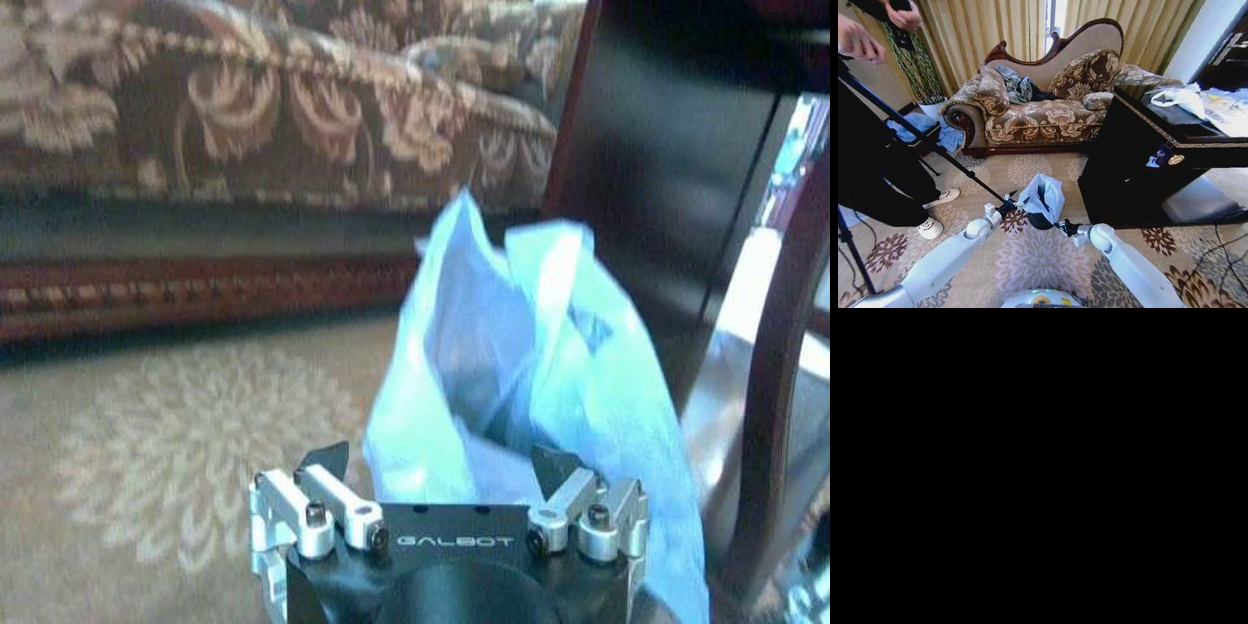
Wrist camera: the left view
Find the distance between the bag at column 519, row 339 and the camera. Use meters.
Answer: 0.355
camera to the point at column 588, row 316 distance pls
Use meters.
Answer: 0.350
So how far is the bag at column 519, row 339 from the point at column 61, row 374 in meters?
Answer: 0.738
Compute the depth of the point at column 61, row 374 in camera coordinates. Use meters.
Answer: 0.677
Now determine: the point at column 419, row 170 or the point at column 496, row 35, which is farther from the camera?
Answer: point at column 496, row 35
From the viewpoint of this shot, is the point at column 517, row 110 under 2 metres away? (Y/N)
Answer: Y
camera to the point at column 281, row 168 distance pls
Use meters.
Answer: 0.699
